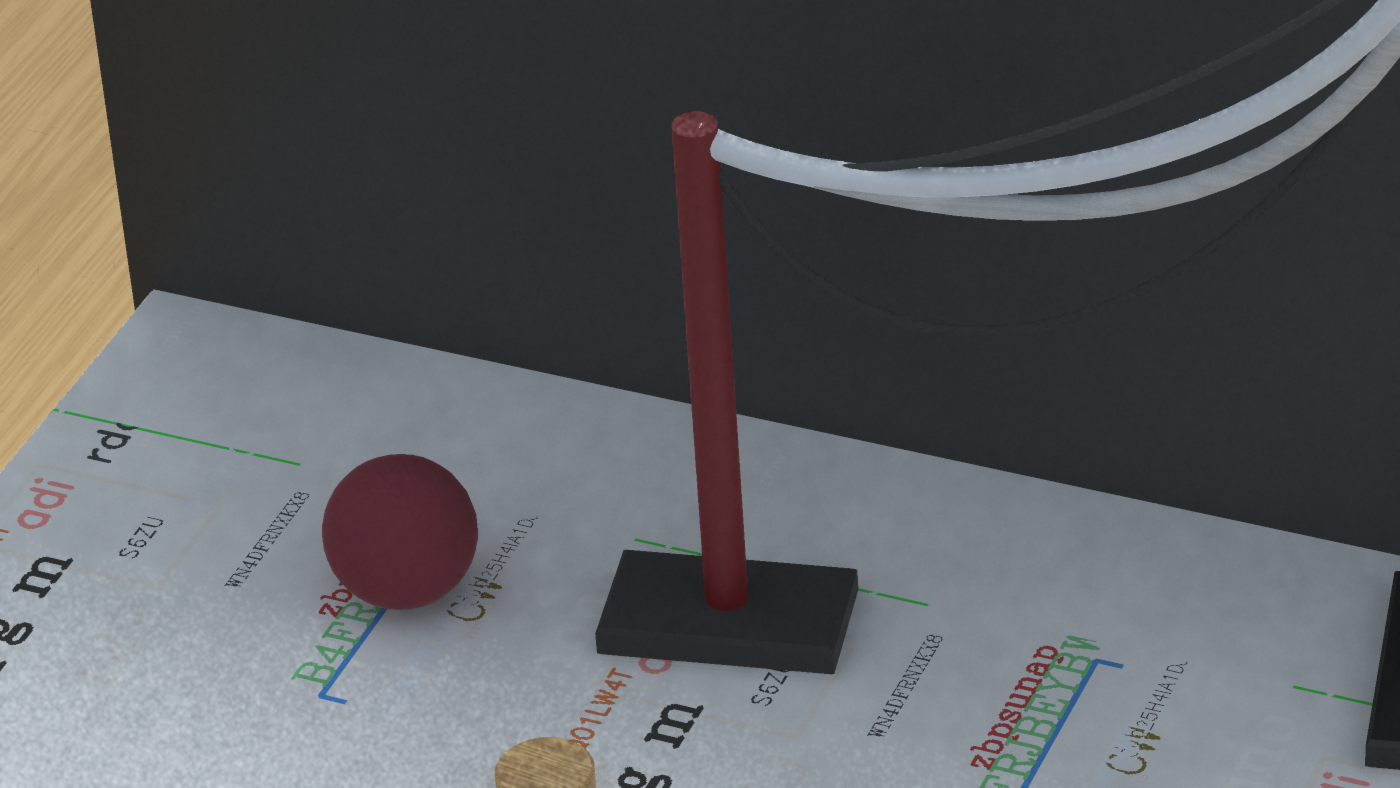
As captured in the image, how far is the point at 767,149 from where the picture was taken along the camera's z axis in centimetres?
223.4

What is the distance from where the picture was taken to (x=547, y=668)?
93.37 inches

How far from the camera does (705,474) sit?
91.72 inches

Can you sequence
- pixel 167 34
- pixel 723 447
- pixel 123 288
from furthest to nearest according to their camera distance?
pixel 123 288
pixel 167 34
pixel 723 447

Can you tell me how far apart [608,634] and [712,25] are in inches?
10.33

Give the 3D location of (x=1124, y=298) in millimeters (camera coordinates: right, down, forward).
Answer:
(170, -38, 2240)

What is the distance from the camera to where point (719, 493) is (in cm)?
233.4

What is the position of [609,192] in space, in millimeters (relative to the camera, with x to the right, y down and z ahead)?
(-40, -88, 2461)

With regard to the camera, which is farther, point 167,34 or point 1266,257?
point 167,34

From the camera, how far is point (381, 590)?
7.797 ft

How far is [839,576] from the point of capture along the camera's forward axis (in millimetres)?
2386

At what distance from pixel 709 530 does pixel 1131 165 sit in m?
0.268

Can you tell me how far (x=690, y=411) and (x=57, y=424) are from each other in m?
0.286

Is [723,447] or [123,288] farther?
[123,288]

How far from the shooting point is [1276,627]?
7.764 ft

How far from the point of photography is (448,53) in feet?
8.042

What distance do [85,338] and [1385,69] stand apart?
2036 millimetres
